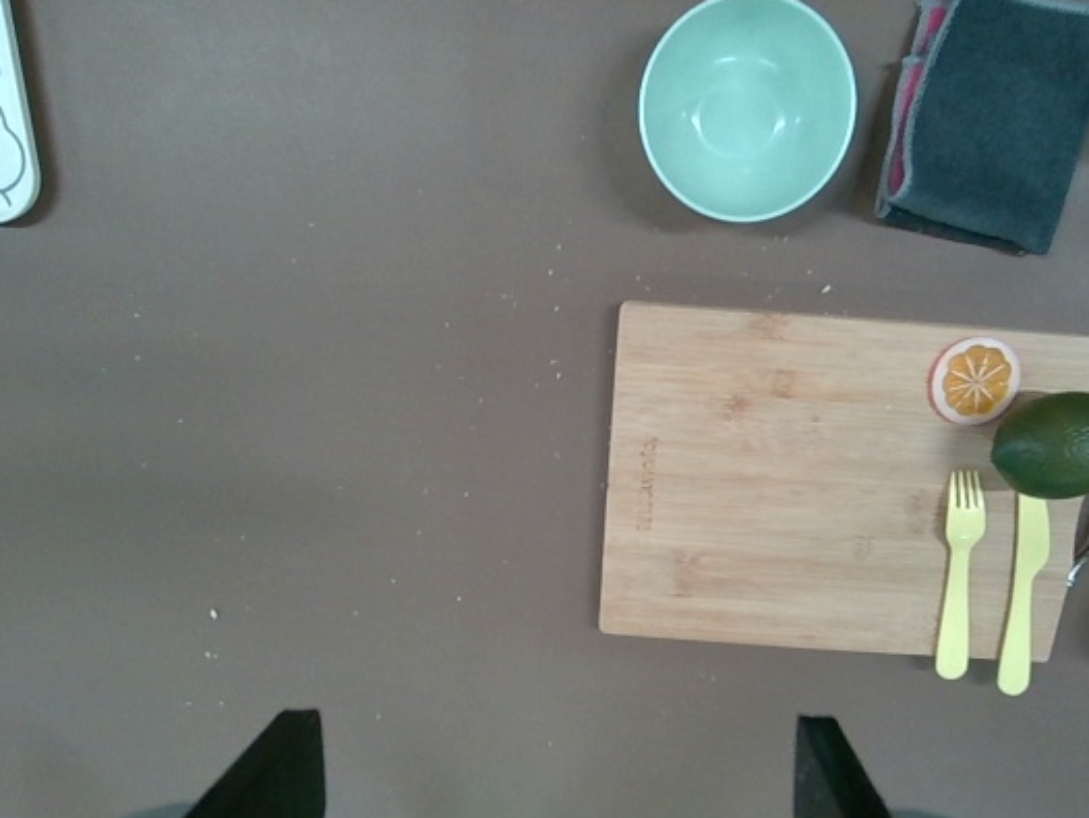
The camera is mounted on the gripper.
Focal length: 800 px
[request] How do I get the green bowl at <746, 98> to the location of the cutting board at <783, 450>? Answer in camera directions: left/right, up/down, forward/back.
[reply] Right: 0.034 m / down: 0.210 m / forward: 0.061 m
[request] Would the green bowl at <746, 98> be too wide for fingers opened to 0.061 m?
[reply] Yep
